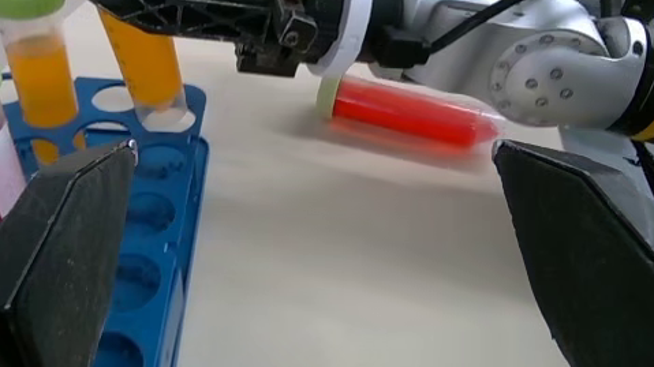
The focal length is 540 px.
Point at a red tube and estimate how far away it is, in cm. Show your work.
Position in the image: (417, 115)
Edges: (337, 95), (497, 134)
Span in the image = sqrt((497 - 337)^2 + (134 - 95)^2) = 165 px
True span: about 10.2 cm
Depth = focal length * true span / span in the image = 540 * 10.2 / 165 = 33.4 cm
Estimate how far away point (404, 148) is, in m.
0.348
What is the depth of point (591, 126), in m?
0.267
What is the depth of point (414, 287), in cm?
26.4
